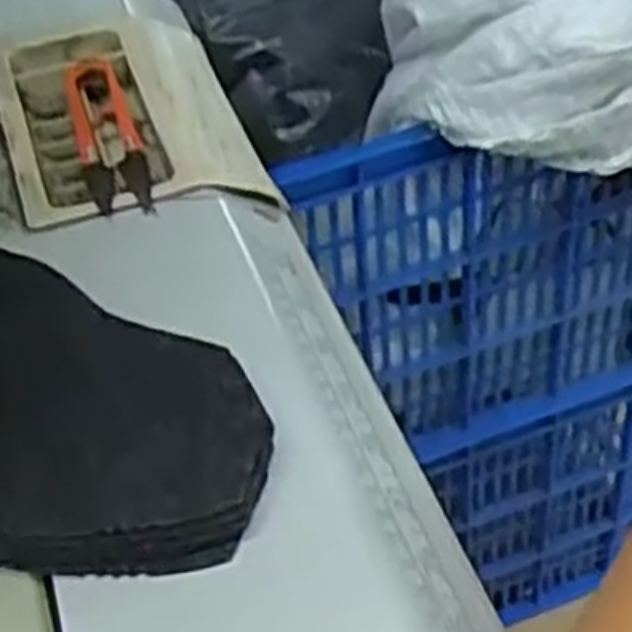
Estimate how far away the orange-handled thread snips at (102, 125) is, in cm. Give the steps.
Endpoints: (107, 57), (144, 210)
True size: about 6.7 cm
Size in the image = sqrt((144 - 107)^2 + (210 - 57)^2) = 157 px
Focal length: about 1180 px
Distance from the camera = focal length * true size / size in the image = 1180 * 6.7 / 157 = 50.4 cm
